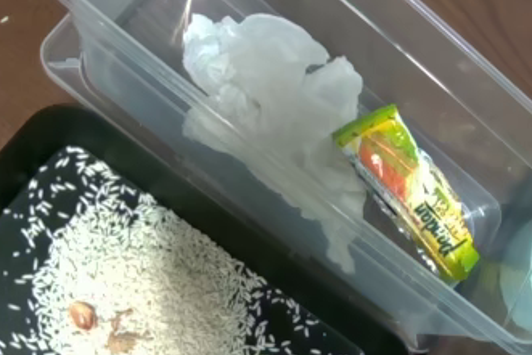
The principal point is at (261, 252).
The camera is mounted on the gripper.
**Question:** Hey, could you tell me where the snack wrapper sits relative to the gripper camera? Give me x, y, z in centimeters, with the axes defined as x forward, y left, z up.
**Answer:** (36.0, -9.7, 5.0)

